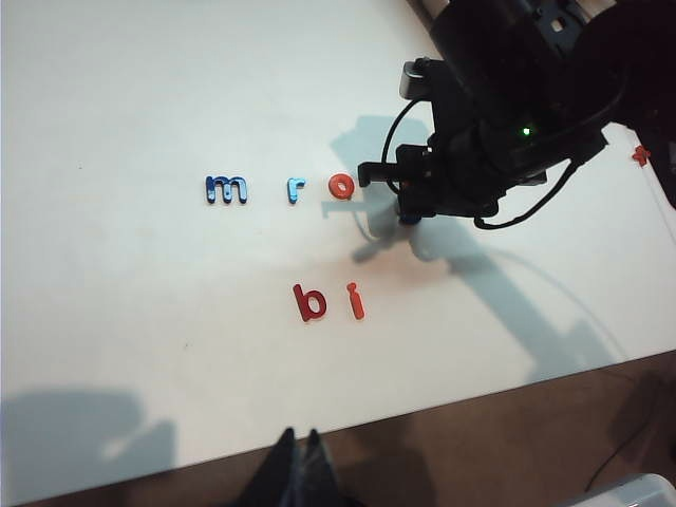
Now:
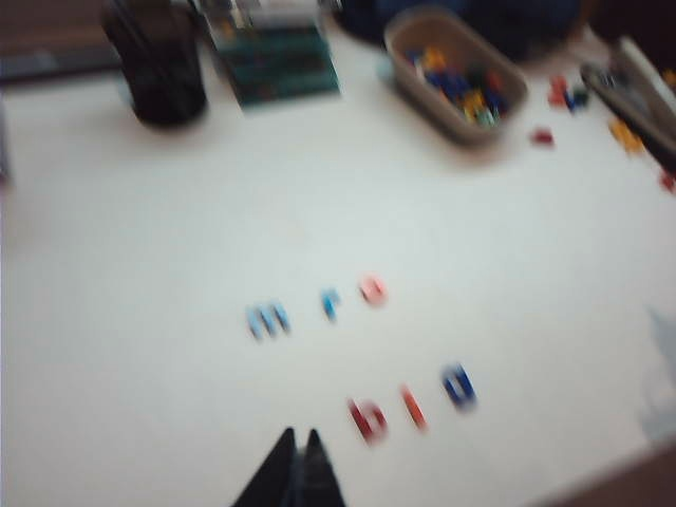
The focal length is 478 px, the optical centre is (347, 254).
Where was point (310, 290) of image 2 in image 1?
[275, 174]
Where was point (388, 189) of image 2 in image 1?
[374, 85]
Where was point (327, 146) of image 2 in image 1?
[320, 21]
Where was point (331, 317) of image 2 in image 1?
[292, 201]
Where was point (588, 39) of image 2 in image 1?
out of view
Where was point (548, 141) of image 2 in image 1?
hidden
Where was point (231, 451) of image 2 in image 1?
[170, 310]
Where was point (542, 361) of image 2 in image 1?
[483, 285]
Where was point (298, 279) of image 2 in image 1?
[265, 156]
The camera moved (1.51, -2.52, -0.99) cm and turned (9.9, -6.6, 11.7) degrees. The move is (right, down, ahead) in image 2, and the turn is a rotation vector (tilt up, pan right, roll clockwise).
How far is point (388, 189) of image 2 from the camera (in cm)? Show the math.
In image 1: (374, 85)
Lens distortion: small
Corrected for the turn = (374, 85) rotated by (-9.9, 6.6, -11.7) degrees = (402, 165)
Disparity in y = 165 - 189 = -24 px
Pixels from centre = 165 - 254 = -89 px
Depth = (focal length × move down - pixels from centre × move ahead) / disparity = (478 × (-2.52) - (-89) × (-0.99)) / (-24) = (-1204.56 - 88.11) / (-24) = -1292.67 / (-24) = 53.9 cm
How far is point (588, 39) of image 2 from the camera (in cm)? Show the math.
In image 1: out of view, so can't triangulate
Depth ≈ 75.5 cm
